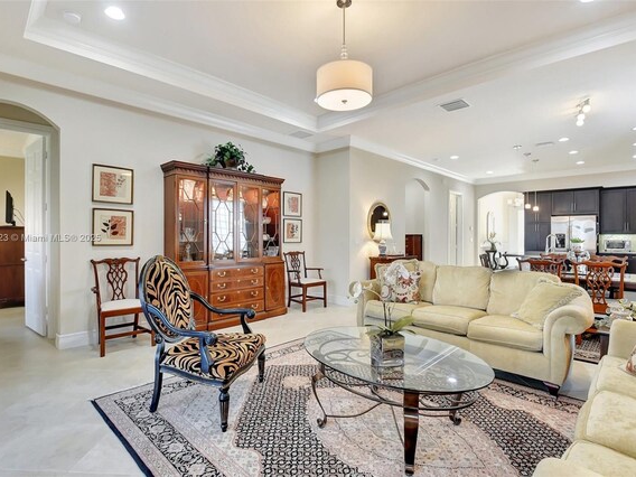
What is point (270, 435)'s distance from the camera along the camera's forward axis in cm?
204

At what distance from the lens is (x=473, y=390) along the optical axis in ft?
5.72

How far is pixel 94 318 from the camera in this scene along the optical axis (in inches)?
151

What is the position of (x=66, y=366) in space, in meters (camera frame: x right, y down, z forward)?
(-2.36, 1.20, 3.11)

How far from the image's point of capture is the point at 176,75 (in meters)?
3.75

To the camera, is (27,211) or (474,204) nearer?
(27,211)

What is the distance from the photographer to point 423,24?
2.97 m

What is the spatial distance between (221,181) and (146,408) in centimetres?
295

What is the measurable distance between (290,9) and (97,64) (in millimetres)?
2032

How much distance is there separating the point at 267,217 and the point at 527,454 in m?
4.23

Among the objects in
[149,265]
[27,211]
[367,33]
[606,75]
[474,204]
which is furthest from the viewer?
[474,204]

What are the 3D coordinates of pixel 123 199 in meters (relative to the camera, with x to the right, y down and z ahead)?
(-2.36, -0.47, 4.03)

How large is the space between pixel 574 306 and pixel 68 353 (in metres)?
4.72

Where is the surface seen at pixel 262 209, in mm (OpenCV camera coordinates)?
(-847, -437, 5080)

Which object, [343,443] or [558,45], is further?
[558,45]

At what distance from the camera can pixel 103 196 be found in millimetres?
3885

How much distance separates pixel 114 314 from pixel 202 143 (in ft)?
8.51

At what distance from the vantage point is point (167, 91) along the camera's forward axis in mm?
3899

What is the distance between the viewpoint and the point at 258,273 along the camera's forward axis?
495cm

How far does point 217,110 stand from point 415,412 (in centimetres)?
425

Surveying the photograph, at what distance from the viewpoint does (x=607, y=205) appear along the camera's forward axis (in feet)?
27.1

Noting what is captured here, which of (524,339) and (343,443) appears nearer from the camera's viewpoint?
(343,443)

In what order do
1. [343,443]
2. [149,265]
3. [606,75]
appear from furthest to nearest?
[606,75]
[149,265]
[343,443]
